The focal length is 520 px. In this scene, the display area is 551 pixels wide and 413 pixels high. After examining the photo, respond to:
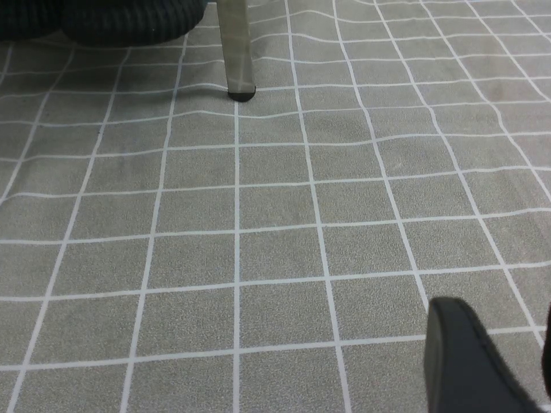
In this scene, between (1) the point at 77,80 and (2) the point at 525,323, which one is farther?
(1) the point at 77,80

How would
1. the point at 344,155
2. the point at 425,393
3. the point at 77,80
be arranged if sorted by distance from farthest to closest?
the point at 77,80
the point at 344,155
the point at 425,393

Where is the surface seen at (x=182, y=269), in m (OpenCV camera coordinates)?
(-0.051, 0.035, 0.286)

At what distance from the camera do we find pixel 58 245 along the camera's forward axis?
301 mm

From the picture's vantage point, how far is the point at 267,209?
0.320 meters

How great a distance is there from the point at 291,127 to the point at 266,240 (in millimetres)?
115

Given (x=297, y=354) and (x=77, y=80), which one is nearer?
(x=297, y=354)

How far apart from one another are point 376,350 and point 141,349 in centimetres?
11.2

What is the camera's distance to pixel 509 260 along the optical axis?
0.288 metres

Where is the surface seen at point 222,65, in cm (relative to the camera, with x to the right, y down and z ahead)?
(-4.5, -12.1, 45.2)

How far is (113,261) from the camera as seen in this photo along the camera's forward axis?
29.1 centimetres

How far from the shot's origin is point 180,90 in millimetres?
423

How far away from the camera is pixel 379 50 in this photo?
469mm

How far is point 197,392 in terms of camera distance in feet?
0.765

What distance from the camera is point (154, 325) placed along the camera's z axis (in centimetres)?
26.0

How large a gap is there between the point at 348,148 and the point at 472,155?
0.086 meters

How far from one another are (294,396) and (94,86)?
30.9 centimetres

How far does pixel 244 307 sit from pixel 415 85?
25.6 centimetres

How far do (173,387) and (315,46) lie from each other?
13.32 inches

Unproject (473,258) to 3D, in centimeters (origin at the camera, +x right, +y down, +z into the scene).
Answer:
(11.1, 2.9, 28.9)

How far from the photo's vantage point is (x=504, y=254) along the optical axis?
0.291 meters

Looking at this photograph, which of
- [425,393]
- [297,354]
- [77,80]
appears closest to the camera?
[425,393]

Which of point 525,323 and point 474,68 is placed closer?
point 525,323
